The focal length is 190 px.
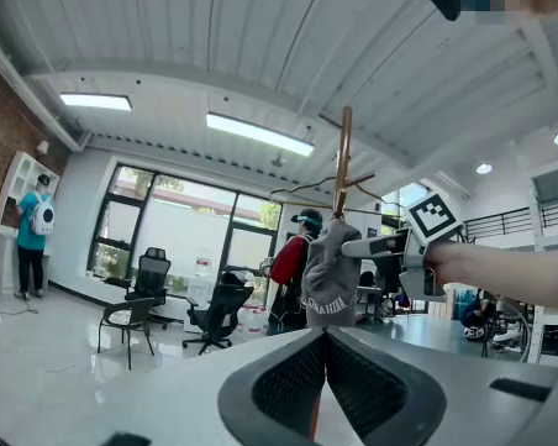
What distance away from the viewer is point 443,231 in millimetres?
197

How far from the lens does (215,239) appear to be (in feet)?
11.72

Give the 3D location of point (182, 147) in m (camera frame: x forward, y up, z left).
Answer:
(3.224, 1.360, 1.784)

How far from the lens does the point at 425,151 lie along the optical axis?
6.384 ft

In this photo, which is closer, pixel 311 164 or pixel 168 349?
pixel 168 349

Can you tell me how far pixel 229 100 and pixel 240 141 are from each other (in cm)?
78.3

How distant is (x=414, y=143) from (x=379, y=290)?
9.764 feet

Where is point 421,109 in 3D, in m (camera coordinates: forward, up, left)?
(1.431, 1.233, -1.415)

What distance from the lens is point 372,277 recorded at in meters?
3.33

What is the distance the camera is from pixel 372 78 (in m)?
1.35

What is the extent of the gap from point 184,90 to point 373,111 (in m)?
2.19

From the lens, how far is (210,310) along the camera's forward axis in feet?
6.33

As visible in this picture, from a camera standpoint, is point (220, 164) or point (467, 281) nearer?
point (467, 281)

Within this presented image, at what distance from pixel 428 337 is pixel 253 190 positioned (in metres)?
4.23

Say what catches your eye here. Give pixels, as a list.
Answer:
- cap (331, 269)

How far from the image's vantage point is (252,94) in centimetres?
170.5

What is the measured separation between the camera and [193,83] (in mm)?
1598

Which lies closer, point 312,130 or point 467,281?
point 467,281
